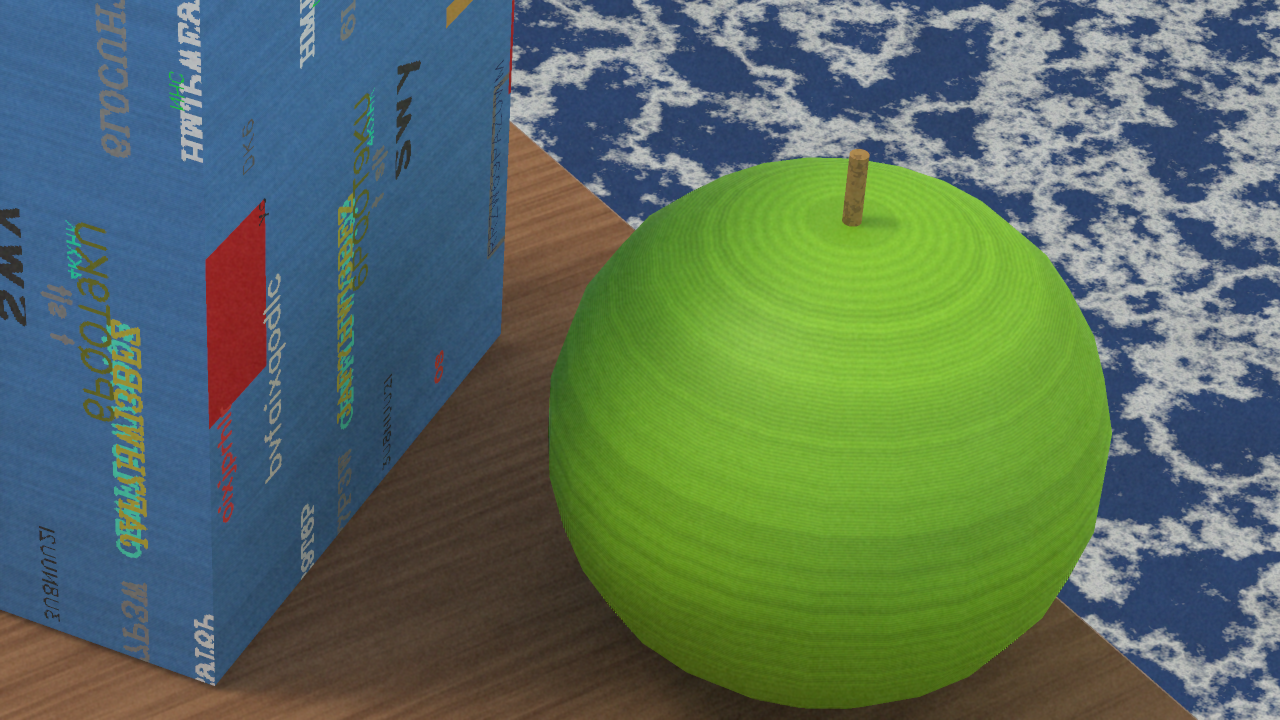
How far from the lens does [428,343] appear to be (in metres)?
0.50

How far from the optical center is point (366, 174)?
1.520ft

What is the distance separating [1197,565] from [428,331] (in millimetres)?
1439

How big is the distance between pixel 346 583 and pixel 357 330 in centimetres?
3.6

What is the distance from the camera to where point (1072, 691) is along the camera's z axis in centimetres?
47.6

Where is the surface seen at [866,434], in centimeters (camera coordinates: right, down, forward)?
(2.8, 0.9, 42.7)

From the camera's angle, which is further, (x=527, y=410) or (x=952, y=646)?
(x=527, y=410)

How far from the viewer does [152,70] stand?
410 mm

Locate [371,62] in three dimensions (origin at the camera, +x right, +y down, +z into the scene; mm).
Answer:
(-35, -39, 454)

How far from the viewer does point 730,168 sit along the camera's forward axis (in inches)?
85.69

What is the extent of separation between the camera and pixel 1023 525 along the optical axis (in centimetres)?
43.6

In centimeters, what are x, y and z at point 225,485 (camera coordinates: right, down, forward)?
(-5.3, 1.6, 45.0)

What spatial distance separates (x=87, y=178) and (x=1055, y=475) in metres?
0.13

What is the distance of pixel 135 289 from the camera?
0.43 m

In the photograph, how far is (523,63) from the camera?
7.411 ft

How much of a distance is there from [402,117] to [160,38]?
0.07 metres

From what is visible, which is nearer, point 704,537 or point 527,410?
point 704,537

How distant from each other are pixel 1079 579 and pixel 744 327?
1473 mm

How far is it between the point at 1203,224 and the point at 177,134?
1790 mm

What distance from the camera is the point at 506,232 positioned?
555 millimetres

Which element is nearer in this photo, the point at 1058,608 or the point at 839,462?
the point at 839,462
